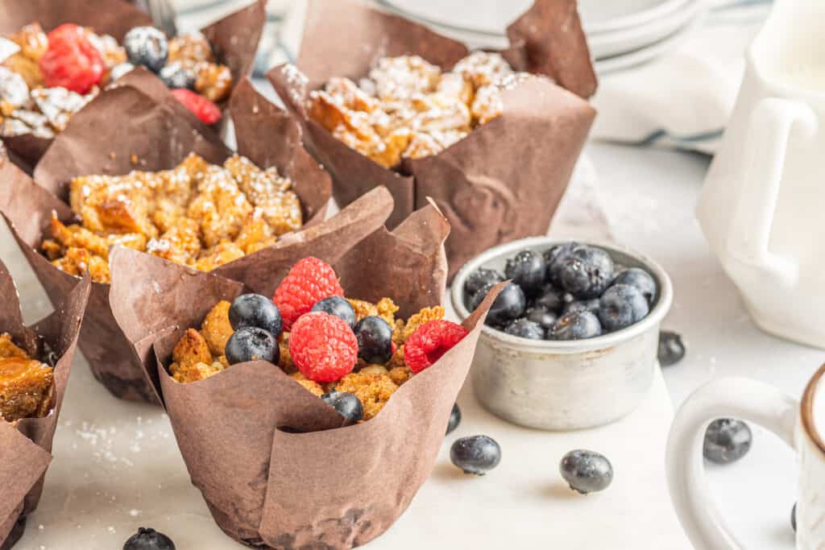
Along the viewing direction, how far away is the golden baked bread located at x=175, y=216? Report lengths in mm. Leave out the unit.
510
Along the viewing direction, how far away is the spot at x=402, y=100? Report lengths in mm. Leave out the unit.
560
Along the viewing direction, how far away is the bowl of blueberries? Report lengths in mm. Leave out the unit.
471
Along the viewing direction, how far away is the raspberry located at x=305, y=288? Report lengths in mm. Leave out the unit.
449
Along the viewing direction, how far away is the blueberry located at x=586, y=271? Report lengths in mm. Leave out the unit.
485
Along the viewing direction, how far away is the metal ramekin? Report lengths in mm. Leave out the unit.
470
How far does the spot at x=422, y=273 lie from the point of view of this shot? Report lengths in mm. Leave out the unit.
462
